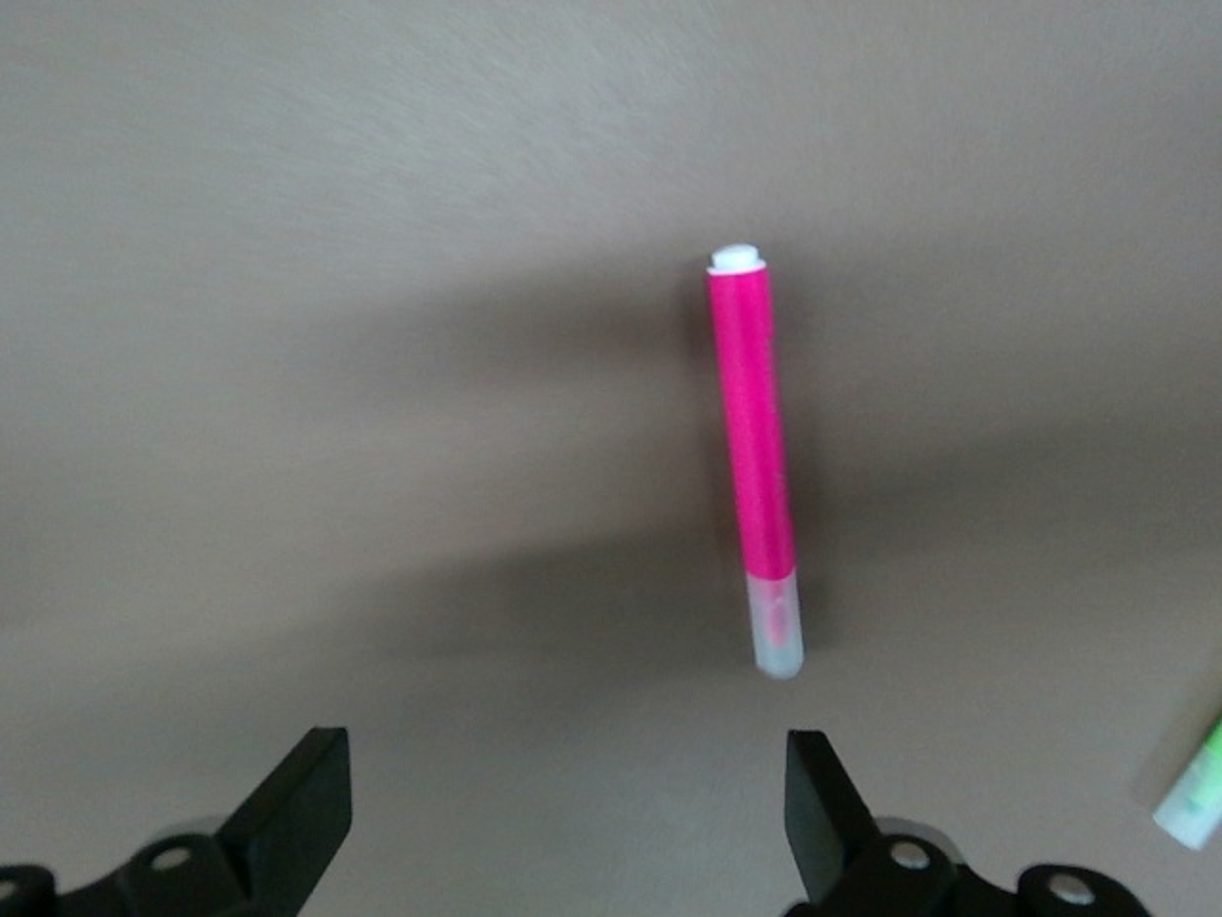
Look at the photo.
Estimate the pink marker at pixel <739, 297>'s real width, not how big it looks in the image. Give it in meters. 0.015 m
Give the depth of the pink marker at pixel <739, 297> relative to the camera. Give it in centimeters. 19.9 cm
